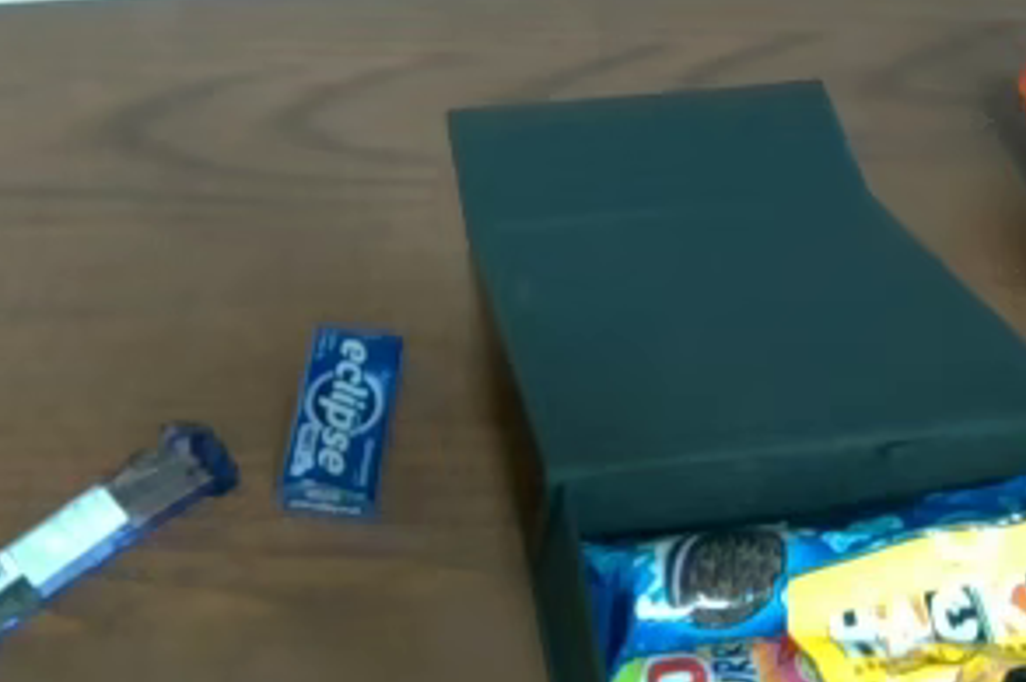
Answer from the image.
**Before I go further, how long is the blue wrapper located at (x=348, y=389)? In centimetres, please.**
7.9 cm

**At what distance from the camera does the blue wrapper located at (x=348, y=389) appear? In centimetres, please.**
46.6 cm

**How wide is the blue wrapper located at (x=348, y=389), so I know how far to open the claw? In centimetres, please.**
3.7 cm

